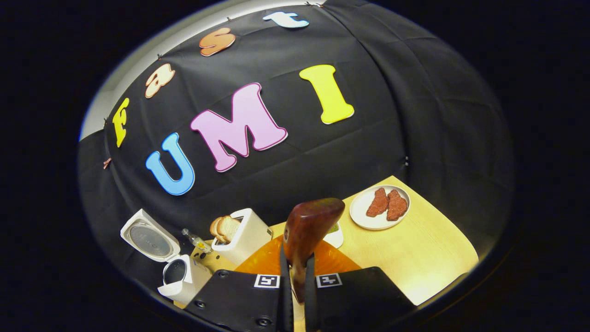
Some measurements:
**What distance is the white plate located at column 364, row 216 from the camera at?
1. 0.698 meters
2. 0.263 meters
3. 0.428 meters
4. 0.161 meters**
3. 0.428 meters

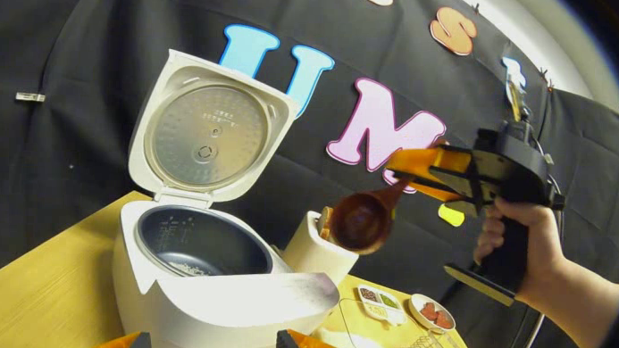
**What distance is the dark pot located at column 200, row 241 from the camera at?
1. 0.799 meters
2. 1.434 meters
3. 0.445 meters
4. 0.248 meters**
3. 0.445 meters

